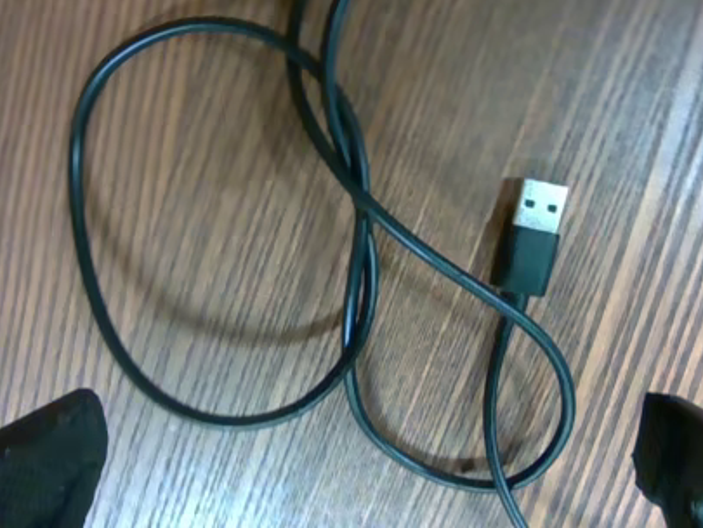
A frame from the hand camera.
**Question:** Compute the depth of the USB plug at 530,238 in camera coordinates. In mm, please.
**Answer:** Roughly 145 mm

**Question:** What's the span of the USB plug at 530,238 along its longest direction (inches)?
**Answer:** Roughly 1.2 in

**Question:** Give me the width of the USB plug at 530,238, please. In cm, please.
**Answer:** Roughly 1.4 cm

